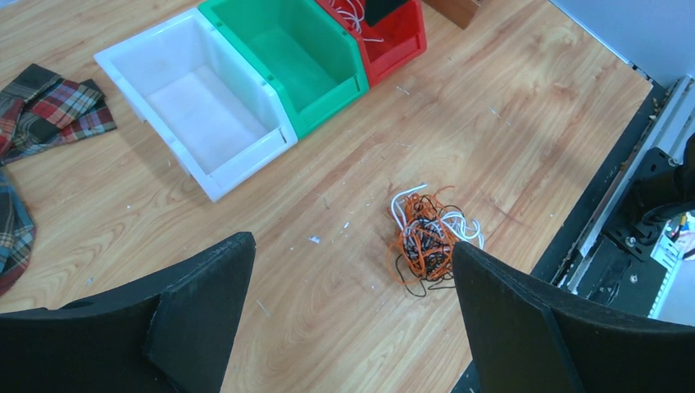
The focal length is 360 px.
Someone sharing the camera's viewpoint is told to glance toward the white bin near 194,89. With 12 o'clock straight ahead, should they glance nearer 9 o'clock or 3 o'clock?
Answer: 9 o'clock.
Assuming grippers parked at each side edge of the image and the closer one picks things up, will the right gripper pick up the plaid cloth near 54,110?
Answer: No.
